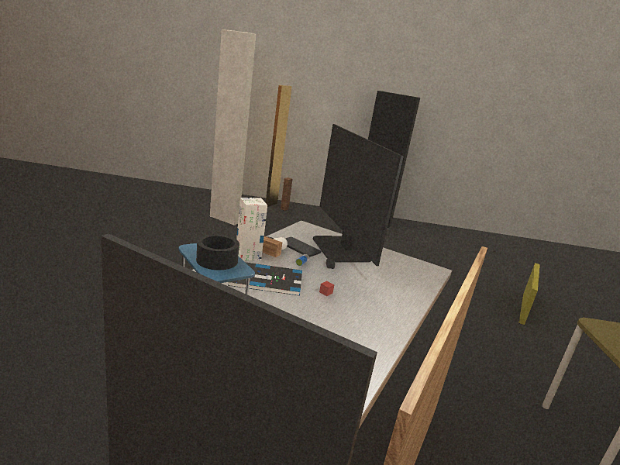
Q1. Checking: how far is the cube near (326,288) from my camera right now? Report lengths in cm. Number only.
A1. 123

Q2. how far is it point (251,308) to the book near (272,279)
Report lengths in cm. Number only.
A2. 47

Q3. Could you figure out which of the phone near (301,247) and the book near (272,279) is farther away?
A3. phone

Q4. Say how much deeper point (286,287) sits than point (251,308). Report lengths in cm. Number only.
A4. 44

